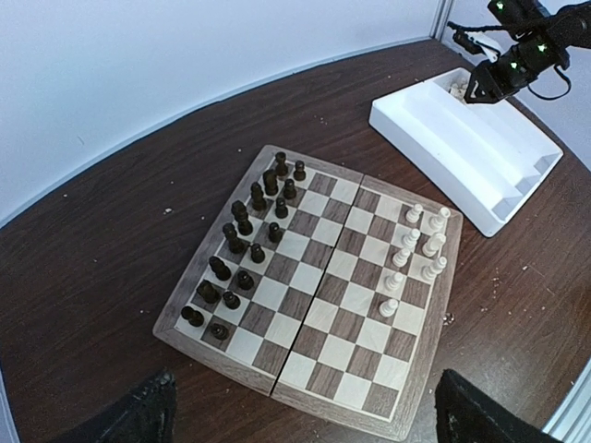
How far off is point (243,12) from whoever took this picture?
42.3 cm
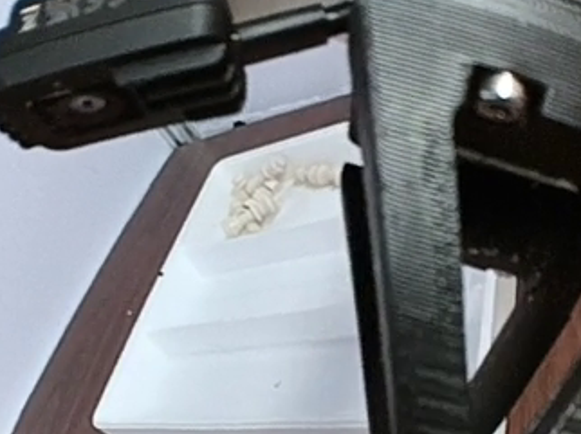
How far off is point (515,424) from whoever took this picture?
27.4 cm
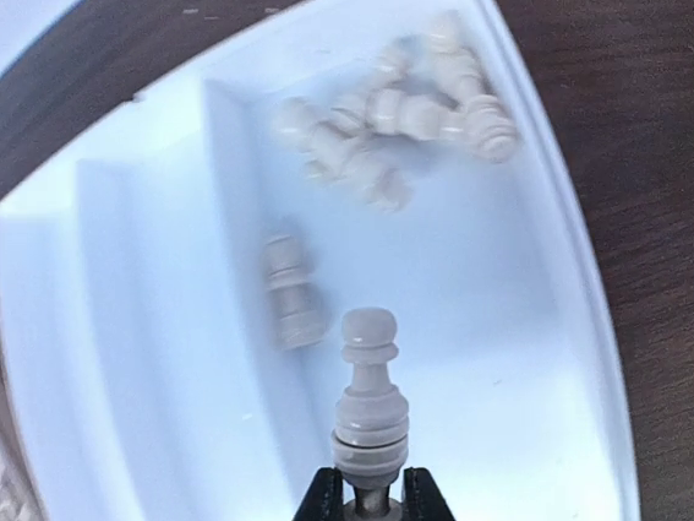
How far off is point (403,28) from whoever took this picture?
14.0 cm
